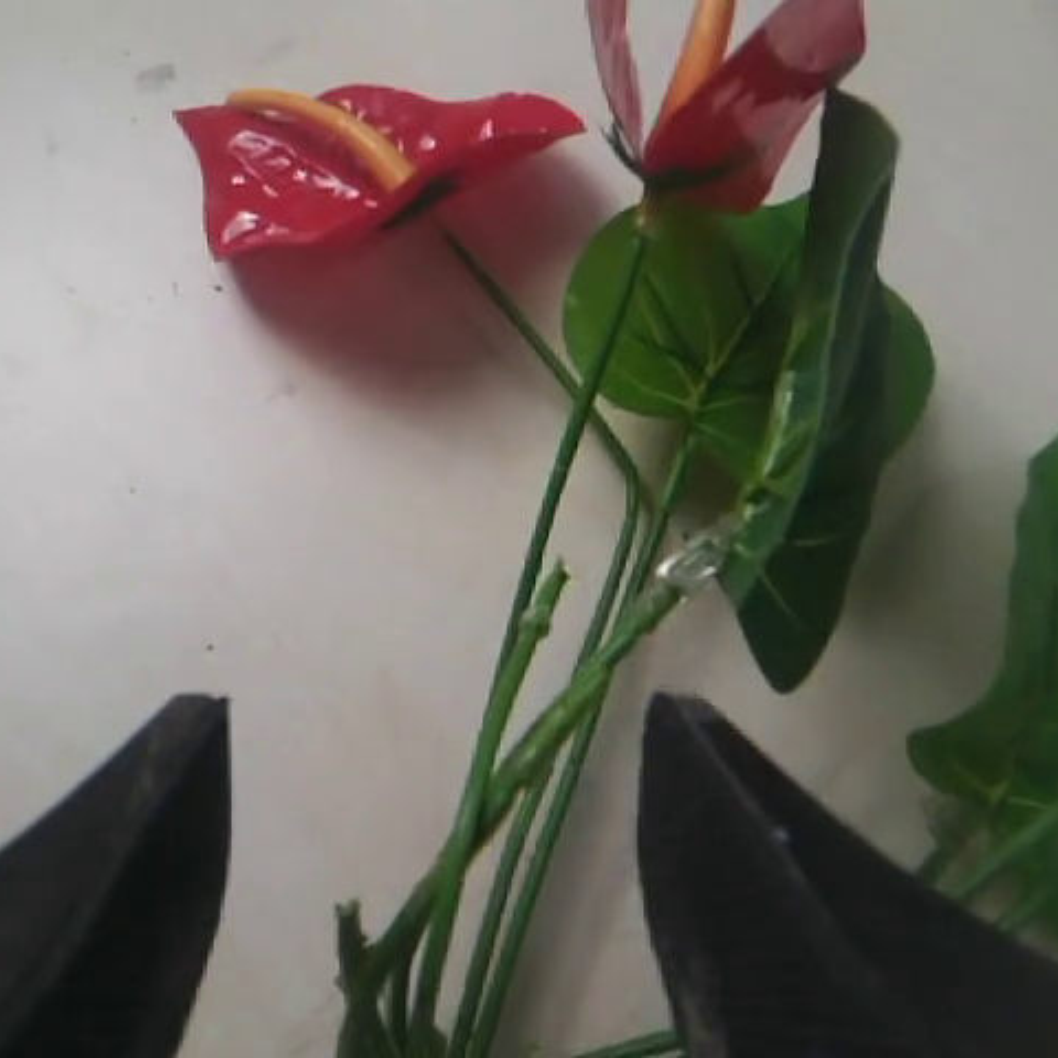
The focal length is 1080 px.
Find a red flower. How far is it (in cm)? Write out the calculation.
Position in the image: (303, 170)
Opposite edges: (205, 178), (583, 127)
Size in pixels = sqrt((583 - 205)**2 + (178 - 127)**2) = 381 px
Real size ~ 8.6 cm
Depth = focal length * real size / size in pixels = 1080 * 8.6 / 381 = 24.4 cm
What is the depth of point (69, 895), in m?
0.077
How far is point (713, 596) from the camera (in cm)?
22.6
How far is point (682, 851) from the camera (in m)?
0.103
